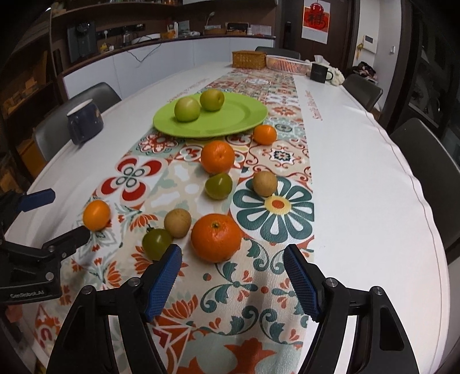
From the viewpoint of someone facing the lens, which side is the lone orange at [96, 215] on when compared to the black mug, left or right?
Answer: right
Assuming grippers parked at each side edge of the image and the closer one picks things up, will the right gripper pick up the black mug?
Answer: yes
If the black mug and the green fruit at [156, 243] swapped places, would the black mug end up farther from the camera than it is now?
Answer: no
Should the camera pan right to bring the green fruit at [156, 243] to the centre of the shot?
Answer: no
